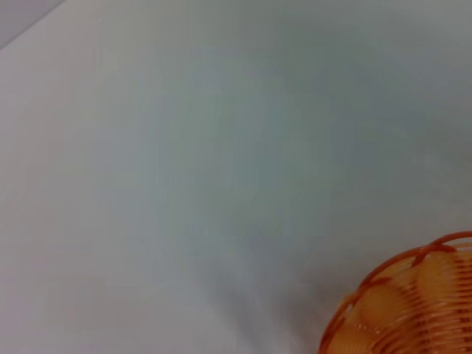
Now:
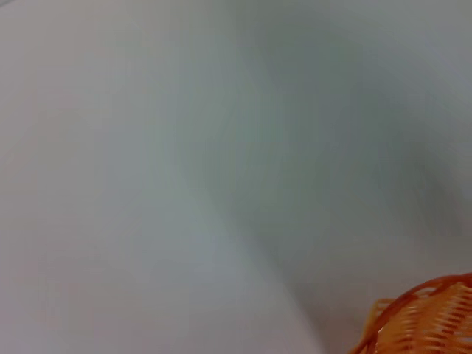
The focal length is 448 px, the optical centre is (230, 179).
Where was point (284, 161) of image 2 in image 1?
[320, 145]
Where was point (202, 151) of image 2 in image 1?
[229, 152]
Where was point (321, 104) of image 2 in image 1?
[348, 75]
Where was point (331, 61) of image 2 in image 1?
[350, 27]
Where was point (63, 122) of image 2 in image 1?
[81, 152]
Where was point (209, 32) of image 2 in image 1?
[213, 27]
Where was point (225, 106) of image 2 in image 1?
[244, 100]
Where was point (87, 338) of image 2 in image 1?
out of view
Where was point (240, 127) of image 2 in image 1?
[265, 118]
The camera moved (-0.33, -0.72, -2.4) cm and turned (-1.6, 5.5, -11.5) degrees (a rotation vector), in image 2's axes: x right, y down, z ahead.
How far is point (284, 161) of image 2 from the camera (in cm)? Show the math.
In image 1: (320, 145)
Lens distortion: small
Without the rotation = (320, 145) rotated by (1.6, -5.5, 11.5) degrees = (282, 147)
Disparity in y = 147 - 161 = -14 px
Pixels from centre = 147 - 179 = -32 px
Depth = (focal length * move down - pixels from centre * move ahead) / disparity = (448 * (-0.72) - (-32) * (-2.4)) / (-14) = (-322.56 - 76.8) / (-14) = -399.36 / (-14) = 28.5 cm
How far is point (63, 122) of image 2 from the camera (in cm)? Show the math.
In image 1: (81, 152)
Lens distortion: small
Without the rotation = (81, 152) rotated by (1.6, -5.5, 11.5) degrees = (41, 103)
Disparity in x = 41 - 63 = -22 px
Pixels from centre = 41 - 230 = -189 px
Depth = (focal length * move right - pixels from centre * move ahead) / disparity = (448 * (-0.33) - (-189) * (-2.4)) / (-22) = (-147.84 - 453.6) / (-22) = -601.44 / (-22) = 27.3 cm
